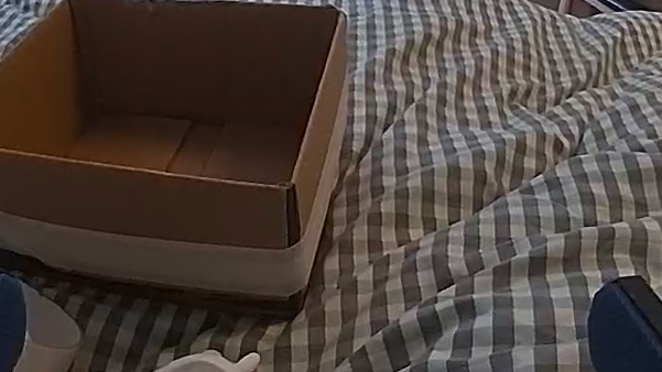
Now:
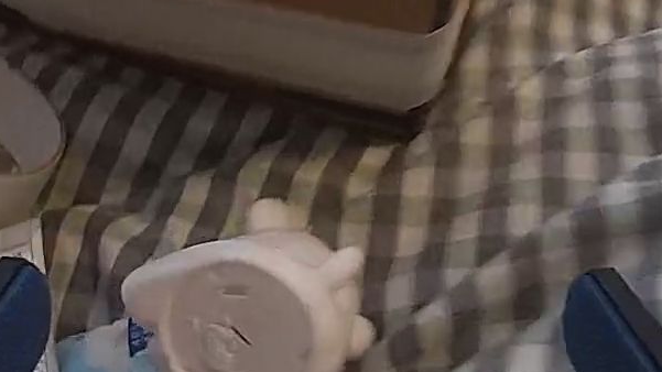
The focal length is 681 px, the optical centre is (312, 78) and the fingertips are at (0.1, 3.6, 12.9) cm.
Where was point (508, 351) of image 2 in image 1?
out of view
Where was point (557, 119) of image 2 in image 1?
[381, 289]
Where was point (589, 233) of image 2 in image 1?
[394, 341]
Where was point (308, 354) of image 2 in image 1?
out of view
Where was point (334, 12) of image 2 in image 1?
[233, 243]
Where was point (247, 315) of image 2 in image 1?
out of view
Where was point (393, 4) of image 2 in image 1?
[265, 236]
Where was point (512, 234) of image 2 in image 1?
[353, 351]
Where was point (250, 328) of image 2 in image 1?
out of view
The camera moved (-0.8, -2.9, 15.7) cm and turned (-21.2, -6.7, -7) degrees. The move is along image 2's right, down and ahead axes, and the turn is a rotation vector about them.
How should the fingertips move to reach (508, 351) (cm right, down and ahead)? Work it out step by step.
In image 1: out of view, so can't triangulate
Depth by eye ~ 15.7 cm
Right of the camera ~ 5.0 cm
Down from the camera ~ 6.9 cm
From the fingertips = (right, down, depth) - fingertips = (5.0, 6.9, 15.7) - (0.1, 3.6, 12.9) = (4.9, 3.3, 2.8) cm
Between the fingers? no
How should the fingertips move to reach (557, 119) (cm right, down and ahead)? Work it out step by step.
In image 1: (381, 289)
Lens distortion: too large to triangulate
Depth by eye ~ 22.4 cm
Right of the camera ~ 8.5 cm
Down from the camera ~ 1.4 cm
From the fingertips = (right, down, depth) - fingertips = (8.5, 1.4, 22.4) - (0.1, 3.6, 12.9) = (8.4, -2.2, 9.5) cm
Between the fingers? no
